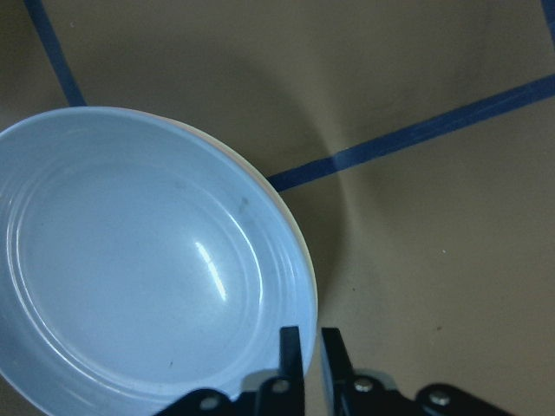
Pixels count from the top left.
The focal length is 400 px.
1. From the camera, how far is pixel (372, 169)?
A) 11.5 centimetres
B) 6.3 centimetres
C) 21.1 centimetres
C)
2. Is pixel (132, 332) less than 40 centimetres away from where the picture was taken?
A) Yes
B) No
A)
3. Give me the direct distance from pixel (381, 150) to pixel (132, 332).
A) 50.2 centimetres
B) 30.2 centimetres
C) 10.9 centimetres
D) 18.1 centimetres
D)
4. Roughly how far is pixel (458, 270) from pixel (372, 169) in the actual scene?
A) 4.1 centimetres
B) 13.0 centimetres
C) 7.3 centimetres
C)
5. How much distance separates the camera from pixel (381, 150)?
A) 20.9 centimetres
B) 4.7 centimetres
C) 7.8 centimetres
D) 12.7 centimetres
A)
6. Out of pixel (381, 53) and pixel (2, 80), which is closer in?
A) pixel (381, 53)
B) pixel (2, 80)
A)
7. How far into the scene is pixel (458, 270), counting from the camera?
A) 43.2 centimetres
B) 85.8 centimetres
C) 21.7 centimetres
C)
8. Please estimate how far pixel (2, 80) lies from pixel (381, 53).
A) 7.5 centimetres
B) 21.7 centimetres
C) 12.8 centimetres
B)
